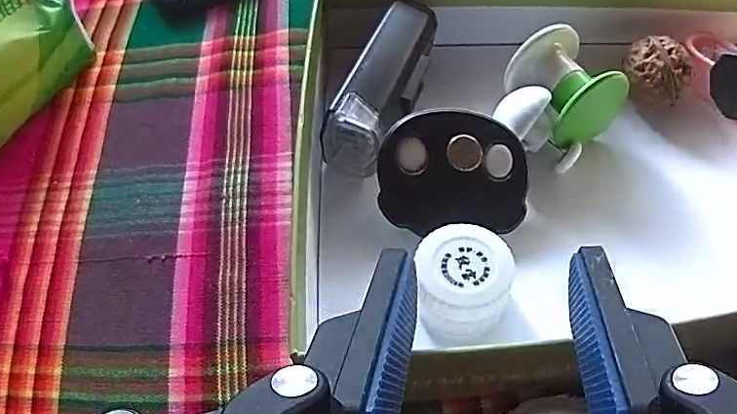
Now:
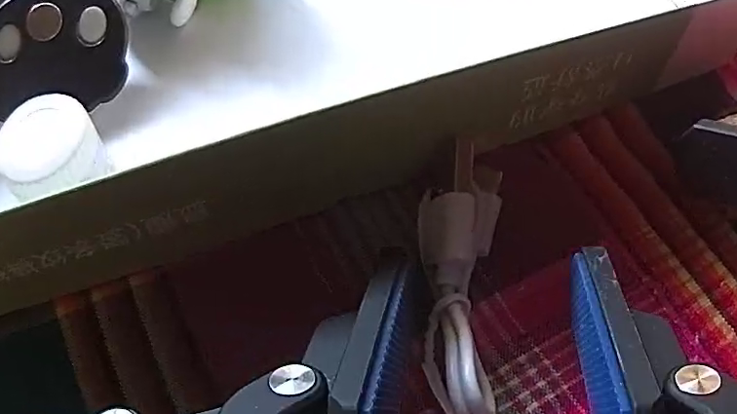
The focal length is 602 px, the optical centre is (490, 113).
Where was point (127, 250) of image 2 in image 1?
[541, 379]
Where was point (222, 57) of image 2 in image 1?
[596, 210]
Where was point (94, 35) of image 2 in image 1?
[500, 172]
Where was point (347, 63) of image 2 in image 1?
[700, 242]
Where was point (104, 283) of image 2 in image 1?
[493, 395]
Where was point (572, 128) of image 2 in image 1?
out of view
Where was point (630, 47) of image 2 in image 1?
out of view
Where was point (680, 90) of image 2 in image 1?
out of view
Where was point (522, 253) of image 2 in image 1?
out of view
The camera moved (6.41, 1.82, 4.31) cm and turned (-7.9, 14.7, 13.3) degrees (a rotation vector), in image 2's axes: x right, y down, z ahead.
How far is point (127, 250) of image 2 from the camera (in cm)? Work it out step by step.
Match in image 1: (541, 379)
Lens distortion: too large to triangulate
Depth by eye ≈ 10.7 cm
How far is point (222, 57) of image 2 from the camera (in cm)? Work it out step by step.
Match in image 1: (596, 210)
Lens distortion: too large to triangulate
Depth by eye ≈ 15.8 cm
